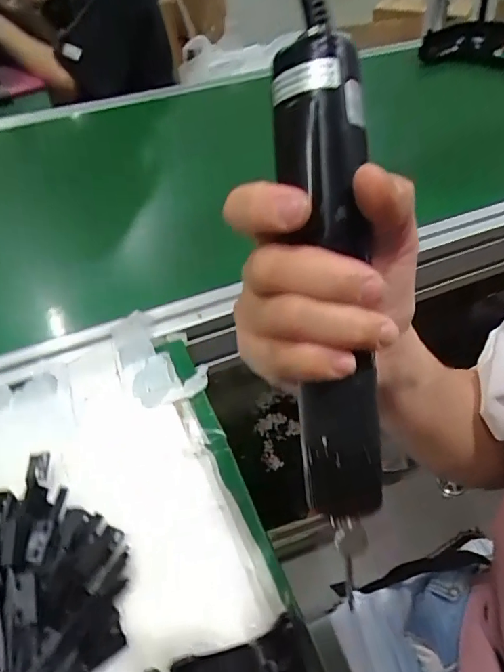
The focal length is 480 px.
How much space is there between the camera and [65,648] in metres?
0.250

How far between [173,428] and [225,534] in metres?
0.096

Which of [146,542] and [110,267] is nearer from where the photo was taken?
[146,542]

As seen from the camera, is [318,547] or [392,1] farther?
[392,1]

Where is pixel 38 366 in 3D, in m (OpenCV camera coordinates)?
(-0.196, 0.028, 0.439)

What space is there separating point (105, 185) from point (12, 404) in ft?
2.693

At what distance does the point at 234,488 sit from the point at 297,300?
0.202m

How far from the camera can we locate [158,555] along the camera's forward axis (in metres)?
0.312

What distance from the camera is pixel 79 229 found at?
3.990ft

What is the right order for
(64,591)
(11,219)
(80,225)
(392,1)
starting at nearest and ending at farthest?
(64,591) < (11,219) < (80,225) < (392,1)

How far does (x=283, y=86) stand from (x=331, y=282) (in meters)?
0.080

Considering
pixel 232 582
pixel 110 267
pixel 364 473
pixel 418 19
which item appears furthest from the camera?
pixel 418 19

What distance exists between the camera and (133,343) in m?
0.448

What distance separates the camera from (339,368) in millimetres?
187

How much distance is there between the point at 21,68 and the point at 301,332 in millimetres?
1211

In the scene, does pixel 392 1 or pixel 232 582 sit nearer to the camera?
pixel 232 582

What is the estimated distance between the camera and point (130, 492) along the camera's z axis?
34.4cm

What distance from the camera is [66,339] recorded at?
1.511ft

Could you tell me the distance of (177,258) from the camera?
140.2cm

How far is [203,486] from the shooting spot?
35.0 centimetres

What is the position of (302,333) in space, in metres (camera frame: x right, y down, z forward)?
(0.020, -0.001, 0.186)

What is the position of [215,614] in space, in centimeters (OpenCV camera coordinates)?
(-2.2, 16.6, 28.6)

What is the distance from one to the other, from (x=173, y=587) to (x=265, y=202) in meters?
0.245
